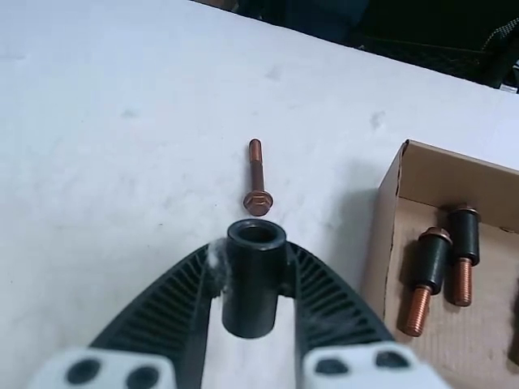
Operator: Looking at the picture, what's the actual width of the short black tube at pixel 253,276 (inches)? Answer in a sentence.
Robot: To fit around the short black tube at pixel 253,276, the fingers should spread 0.7 inches.
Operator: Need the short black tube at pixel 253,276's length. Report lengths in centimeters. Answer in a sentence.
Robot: Judging from the image, the short black tube at pixel 253,276 is about 4.1 centimeters long.
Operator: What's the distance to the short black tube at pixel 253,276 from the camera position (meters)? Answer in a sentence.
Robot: The depth of the short black tube at pixel 253,276 is 0.116 meters.
